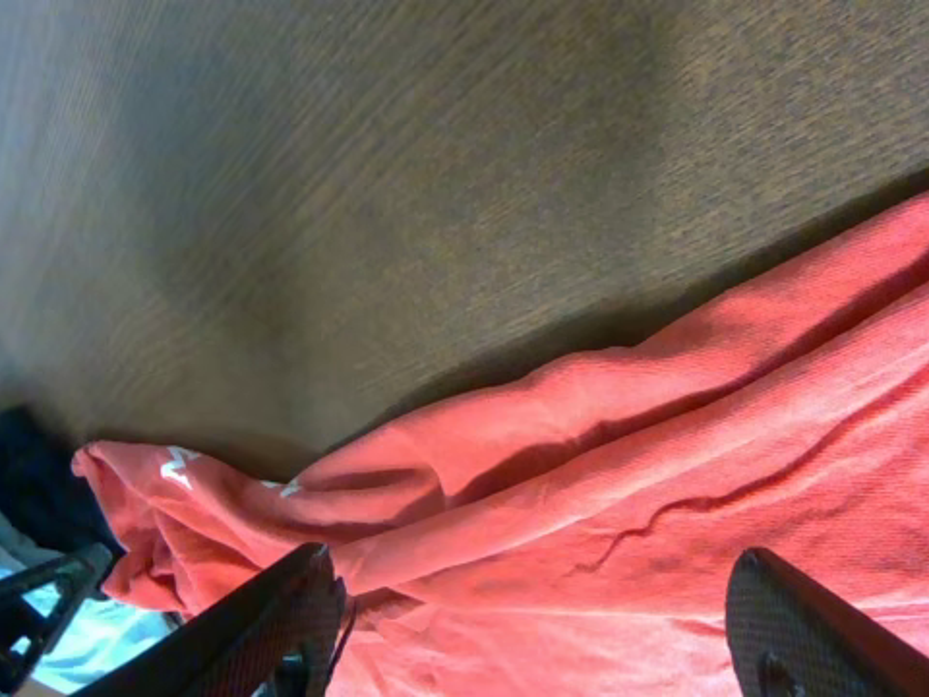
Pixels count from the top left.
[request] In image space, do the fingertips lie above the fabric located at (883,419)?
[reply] No.
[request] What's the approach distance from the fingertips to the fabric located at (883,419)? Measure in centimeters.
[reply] 5.8 centimeters.
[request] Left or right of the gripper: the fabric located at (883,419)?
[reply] Right.
